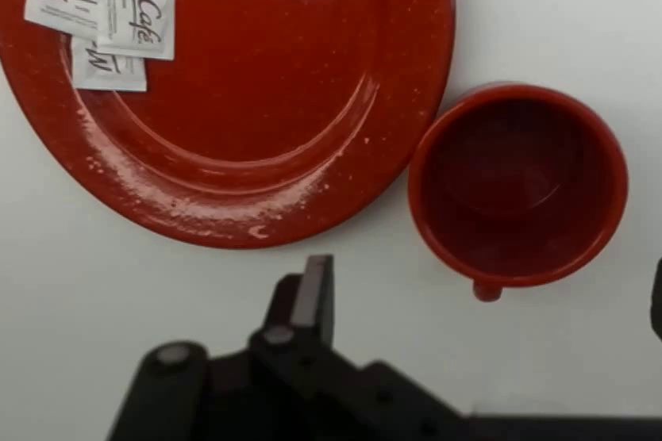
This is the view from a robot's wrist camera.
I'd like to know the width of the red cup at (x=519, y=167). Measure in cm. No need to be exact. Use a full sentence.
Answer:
From the image, the width of the red cup at (x=519, y=167) is estimated at 9 centimeters.
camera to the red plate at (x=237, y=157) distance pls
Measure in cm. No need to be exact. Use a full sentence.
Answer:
Looking through the camera, the red plate at (x=237, y=157) is about 35 centimeters away.
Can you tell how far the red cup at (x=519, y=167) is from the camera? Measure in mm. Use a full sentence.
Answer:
From the lens, the red cup at (x=519, y=167) is about 327 millimeters away.
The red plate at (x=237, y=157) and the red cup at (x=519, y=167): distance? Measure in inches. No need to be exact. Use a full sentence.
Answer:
The red plate at (x=237, y=157) and the red cup at (x=519, y=167) are 7 inches apart.
